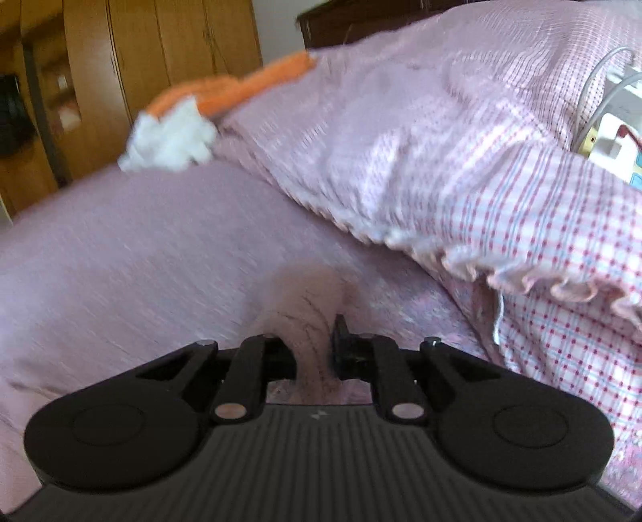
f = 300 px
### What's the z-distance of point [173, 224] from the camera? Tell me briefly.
Approximately 0.390 m.

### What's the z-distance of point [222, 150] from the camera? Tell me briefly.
Approximately 0.622 m.

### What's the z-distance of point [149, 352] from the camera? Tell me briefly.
Approximately 0.201 m.

